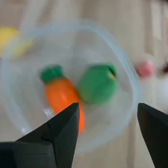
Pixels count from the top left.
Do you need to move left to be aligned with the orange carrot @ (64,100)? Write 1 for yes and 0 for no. 1
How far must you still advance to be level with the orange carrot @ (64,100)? 77 mm
